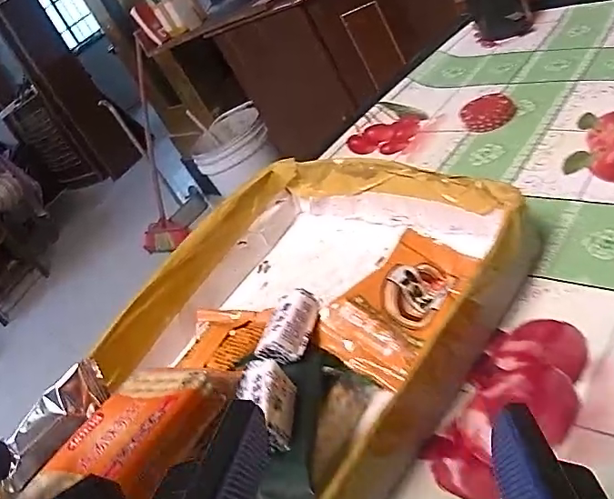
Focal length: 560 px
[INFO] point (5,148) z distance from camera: 4.07 meters
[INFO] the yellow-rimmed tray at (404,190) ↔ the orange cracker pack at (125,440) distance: 0.19 meters
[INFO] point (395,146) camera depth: 0.41 meters
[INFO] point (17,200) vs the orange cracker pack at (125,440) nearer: the orange cracker pack at (125,440)
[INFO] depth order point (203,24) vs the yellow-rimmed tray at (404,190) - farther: point (203,24)
